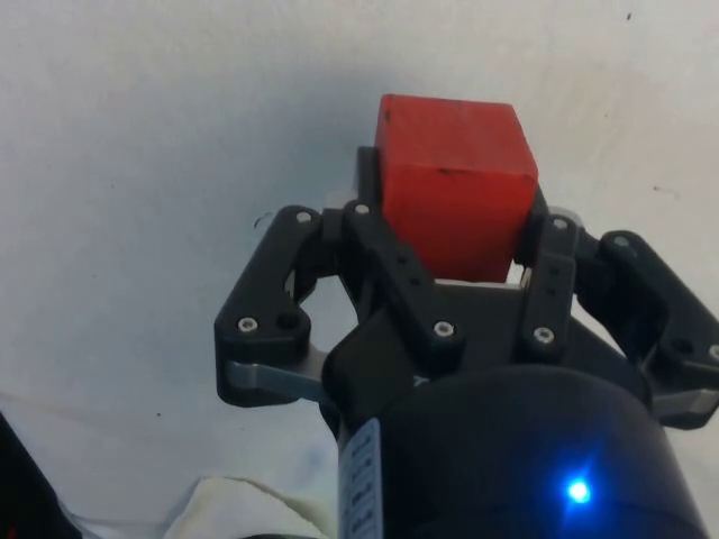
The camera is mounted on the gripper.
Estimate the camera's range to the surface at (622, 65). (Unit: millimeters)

337 millimetres.

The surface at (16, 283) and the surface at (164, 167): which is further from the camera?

The surface at (16, 283).

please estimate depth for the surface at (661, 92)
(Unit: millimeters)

347 millimetres.

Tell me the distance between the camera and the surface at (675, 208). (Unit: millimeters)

395 millimetres.

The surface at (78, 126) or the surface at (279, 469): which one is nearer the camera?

The surface at (78, 126).

